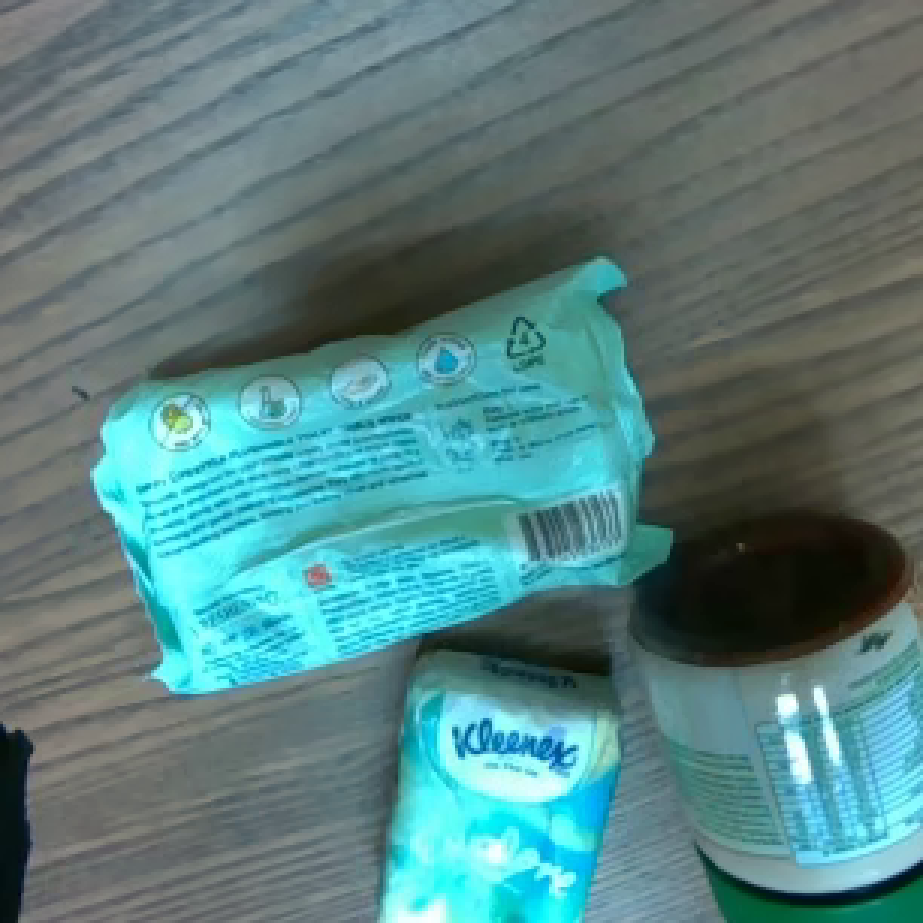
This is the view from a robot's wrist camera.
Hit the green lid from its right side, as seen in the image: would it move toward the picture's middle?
yes
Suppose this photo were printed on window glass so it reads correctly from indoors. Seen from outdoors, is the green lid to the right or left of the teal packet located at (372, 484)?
left
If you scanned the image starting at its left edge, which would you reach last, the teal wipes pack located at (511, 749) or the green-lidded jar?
the green-lidded jar
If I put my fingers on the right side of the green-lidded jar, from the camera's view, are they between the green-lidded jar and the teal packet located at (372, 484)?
no
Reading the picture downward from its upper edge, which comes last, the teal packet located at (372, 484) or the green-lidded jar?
the green-lidded jar
